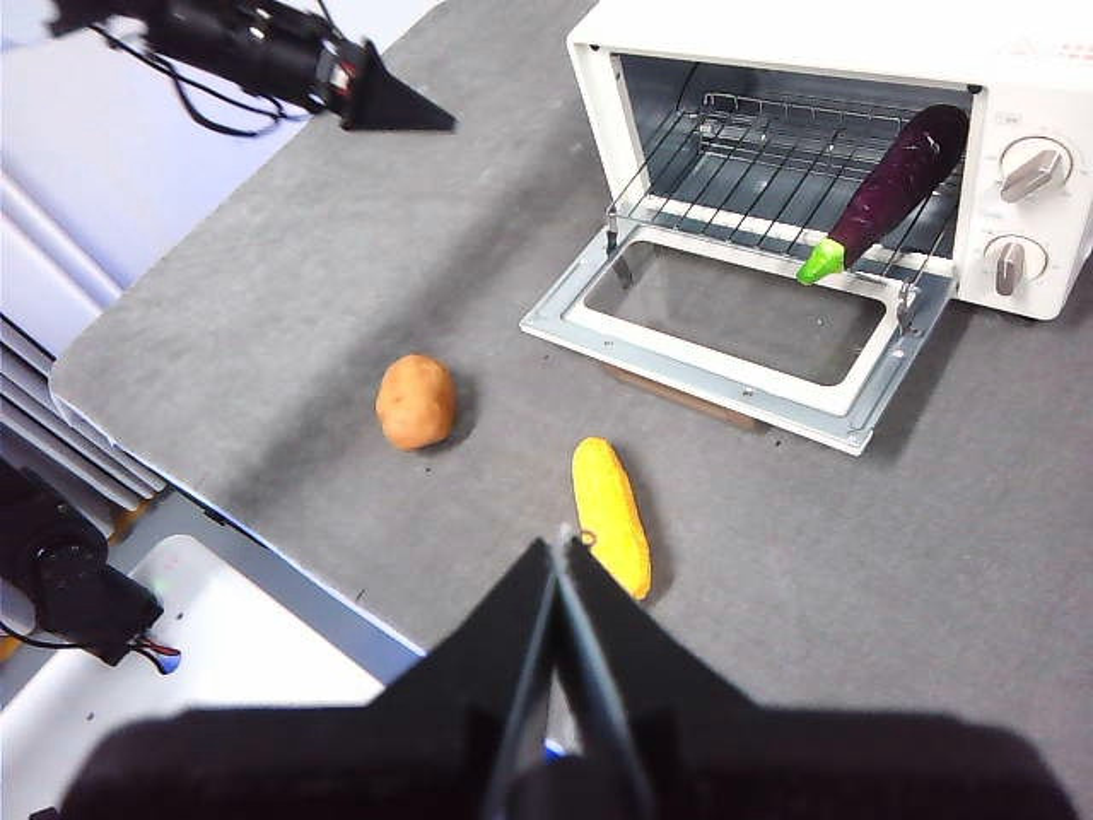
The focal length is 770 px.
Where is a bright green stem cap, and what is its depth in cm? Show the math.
Position in the image: (822, 263)
Endpoints: (802, 285), (841, 246)
Size in the image = sqrt((841 - 802)^2 + (285 - 246)^2) = 55 px
Actual size: about 3.6 cm
Depth = focal length * actual size / size in the image = 770 * 3.6 / 55 = 50.4 cm
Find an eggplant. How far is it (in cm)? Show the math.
Position in the image: (894, 183)
Endpoints: (834, 274), (957, 108)
Size in the image = sqrt((957 - 834)^2 + (274 - 108)^2) = 207 px
Actual size: about 13.9 cm
Depth = focal length * actual size / size in the image = 770 * 13.9 / 207 = 51.7 cm
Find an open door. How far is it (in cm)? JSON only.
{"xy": [724, 332], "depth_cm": 63.1}
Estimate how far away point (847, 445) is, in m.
0.490
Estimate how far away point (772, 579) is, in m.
0.501
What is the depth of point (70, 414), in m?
0.839
